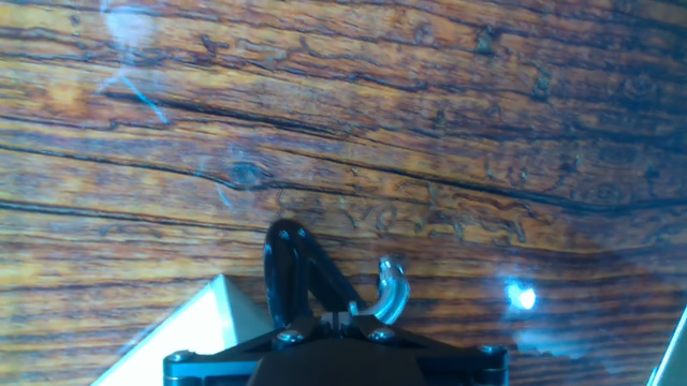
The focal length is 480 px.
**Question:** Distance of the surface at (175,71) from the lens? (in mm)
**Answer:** 352 millimetres

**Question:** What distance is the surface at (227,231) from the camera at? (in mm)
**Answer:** 407 millimetres

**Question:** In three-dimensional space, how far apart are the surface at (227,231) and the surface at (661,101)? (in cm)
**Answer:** 46.2 centimetres

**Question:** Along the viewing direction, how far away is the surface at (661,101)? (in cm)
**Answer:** 51.1 centimetres

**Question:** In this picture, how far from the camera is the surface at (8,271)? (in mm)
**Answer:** 362 millimetres

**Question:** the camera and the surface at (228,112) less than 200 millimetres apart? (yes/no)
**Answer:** no

